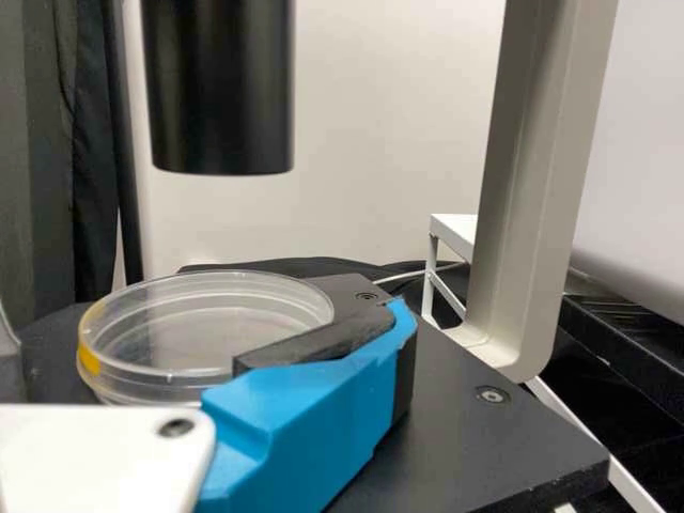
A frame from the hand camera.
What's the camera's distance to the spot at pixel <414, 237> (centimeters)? The spot at pixel <414, 237> sits about 124.1 centimeters away.
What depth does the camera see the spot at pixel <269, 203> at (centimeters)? Around 116.2 centimeters.
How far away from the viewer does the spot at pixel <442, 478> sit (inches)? Roughly 5.6 inches.
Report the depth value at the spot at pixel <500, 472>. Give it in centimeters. 14.6 centimeters.
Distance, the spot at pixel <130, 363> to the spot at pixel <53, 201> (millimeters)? It's about 986 millimeters.
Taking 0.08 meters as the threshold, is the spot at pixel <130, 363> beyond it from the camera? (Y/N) Y.
